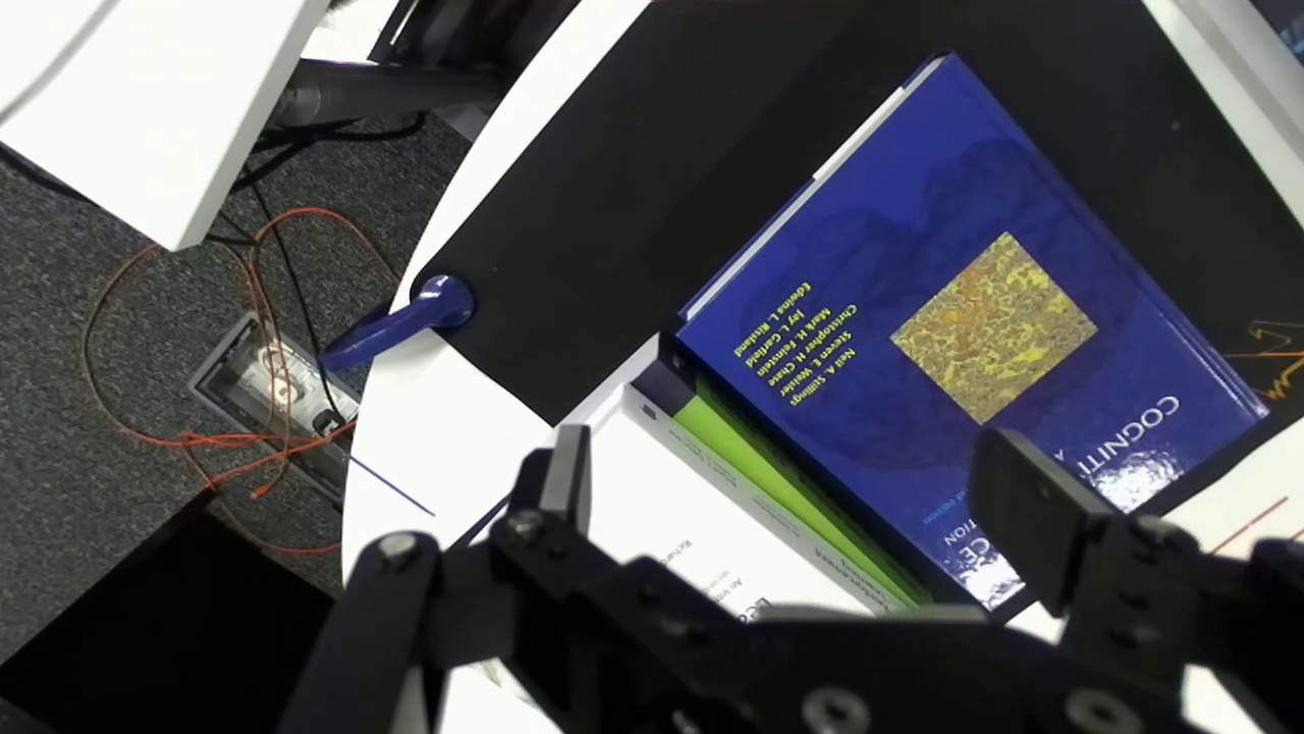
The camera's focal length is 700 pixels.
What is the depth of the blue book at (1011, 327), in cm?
34.8
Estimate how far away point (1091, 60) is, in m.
0.343
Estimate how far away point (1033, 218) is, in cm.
33.7
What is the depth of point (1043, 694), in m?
0.073
